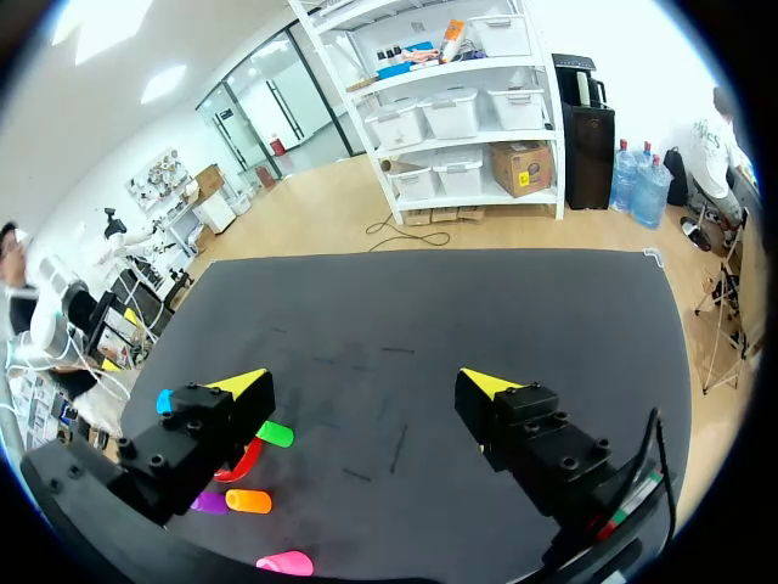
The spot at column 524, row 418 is 193 mm above the table.
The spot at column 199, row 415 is 233 mm above the table.
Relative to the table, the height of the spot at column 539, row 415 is 190 mm.
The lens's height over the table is 278 mm.
